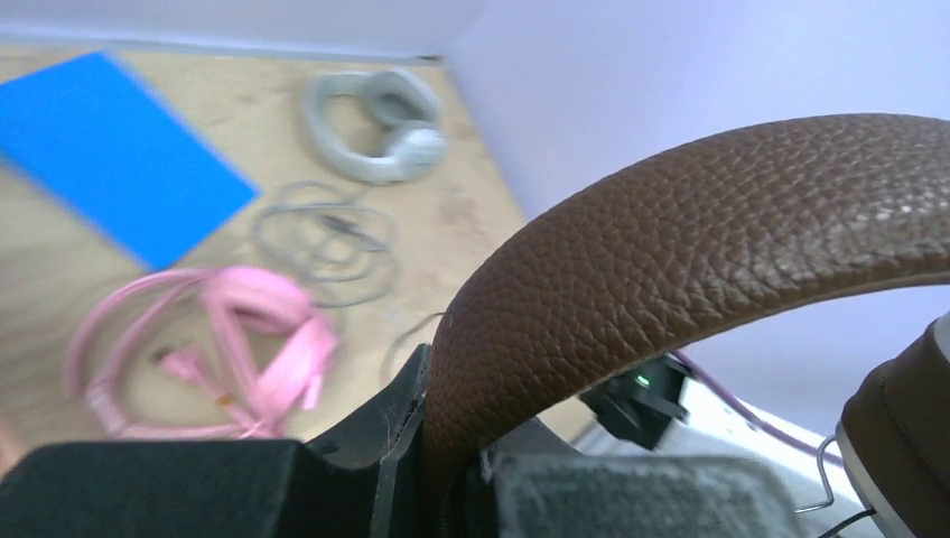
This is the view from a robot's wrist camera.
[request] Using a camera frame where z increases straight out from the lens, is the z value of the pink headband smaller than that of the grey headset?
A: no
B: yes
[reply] B
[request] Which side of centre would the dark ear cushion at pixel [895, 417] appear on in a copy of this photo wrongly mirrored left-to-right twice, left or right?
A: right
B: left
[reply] A
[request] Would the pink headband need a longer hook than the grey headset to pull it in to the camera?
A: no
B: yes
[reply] A
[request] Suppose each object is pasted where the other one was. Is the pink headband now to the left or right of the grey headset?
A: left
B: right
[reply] B
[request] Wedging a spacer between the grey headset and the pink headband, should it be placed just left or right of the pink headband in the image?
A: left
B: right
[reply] B
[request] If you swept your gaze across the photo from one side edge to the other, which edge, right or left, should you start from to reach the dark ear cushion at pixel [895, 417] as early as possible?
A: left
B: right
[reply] B
